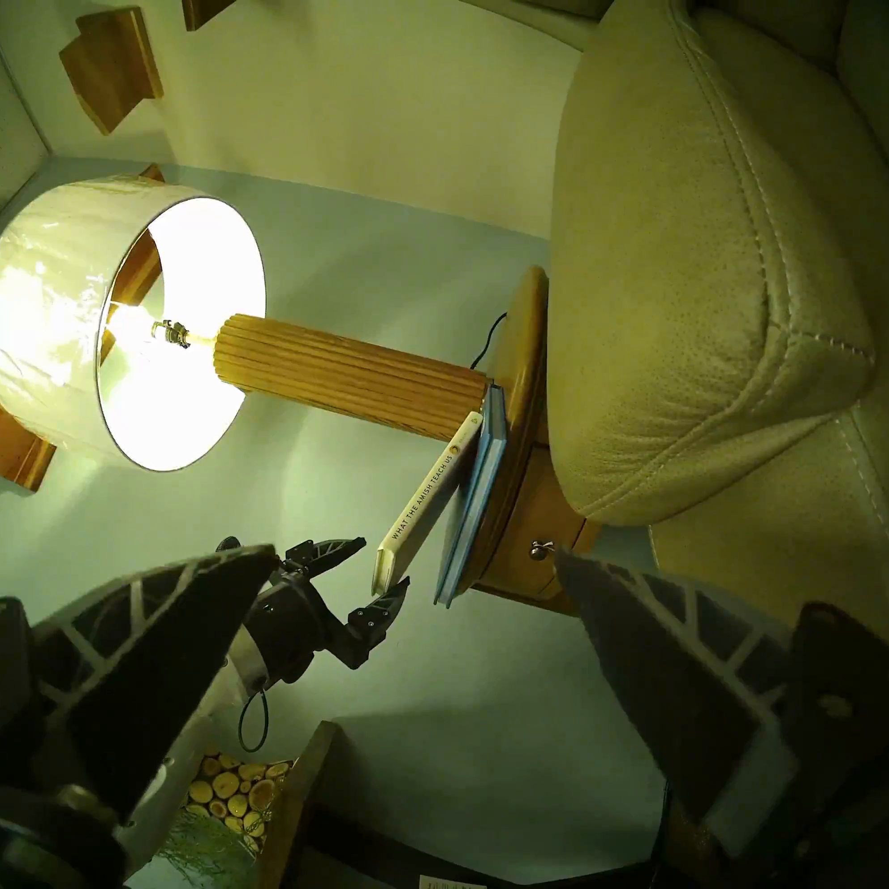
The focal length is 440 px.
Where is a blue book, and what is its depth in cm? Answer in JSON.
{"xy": [472, 498], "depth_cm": 40.9}
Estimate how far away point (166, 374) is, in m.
0.915
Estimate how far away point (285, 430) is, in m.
1.025
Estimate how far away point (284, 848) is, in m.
0.426
